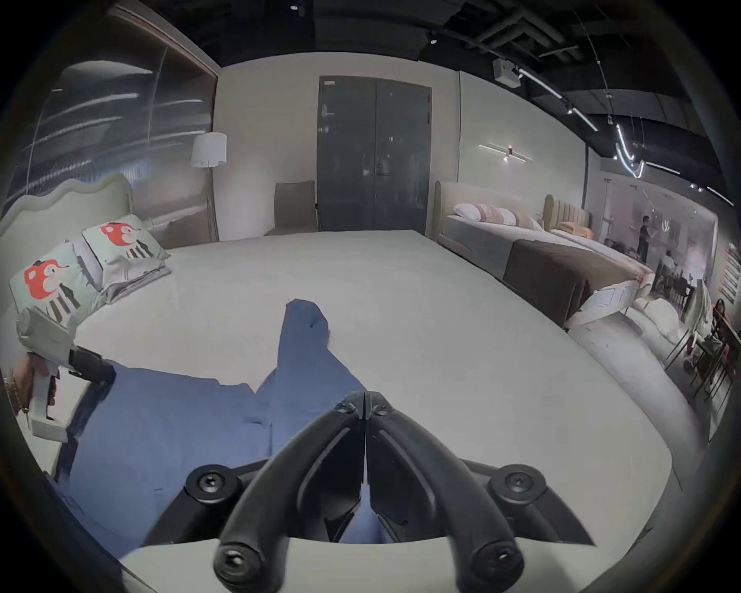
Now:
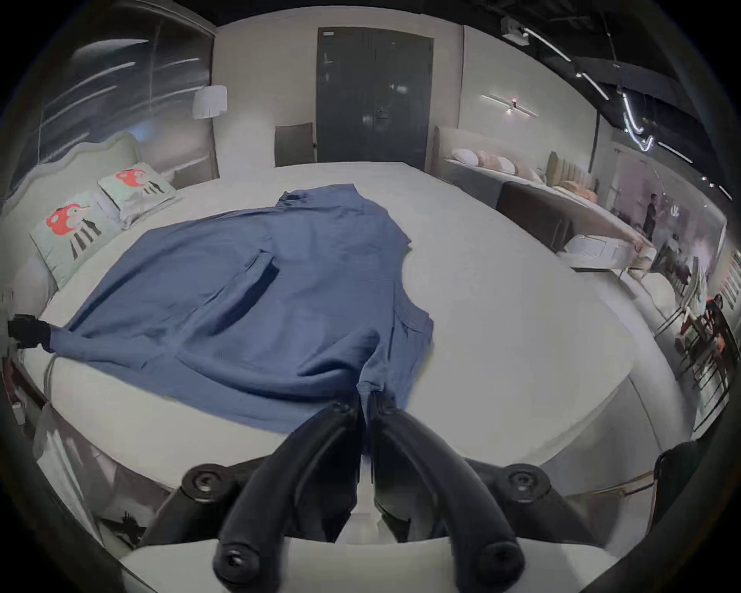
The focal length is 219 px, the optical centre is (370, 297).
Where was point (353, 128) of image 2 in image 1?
[354, 183]
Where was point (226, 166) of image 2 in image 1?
[224, 221]
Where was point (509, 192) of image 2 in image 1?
[520, 252]
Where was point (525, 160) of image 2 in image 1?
[523, 208]
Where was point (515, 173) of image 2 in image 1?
[516, 223]
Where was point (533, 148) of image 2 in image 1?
[530, 194]
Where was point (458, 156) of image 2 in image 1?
[460, 212]
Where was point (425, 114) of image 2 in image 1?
[425, 169]
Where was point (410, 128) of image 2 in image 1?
[411, 184]
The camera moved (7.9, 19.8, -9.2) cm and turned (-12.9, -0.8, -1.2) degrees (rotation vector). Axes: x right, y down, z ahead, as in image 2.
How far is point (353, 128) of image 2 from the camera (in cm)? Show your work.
Same point in image 1: (354, 183)
Lens distortion: too large to triangulate
Depth ≈ 220.8 cm
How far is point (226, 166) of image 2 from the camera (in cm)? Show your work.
Same point in image 1: (224, 221)
Lens distortion: too large to triangulate
Depth ≈ 206.6 cm
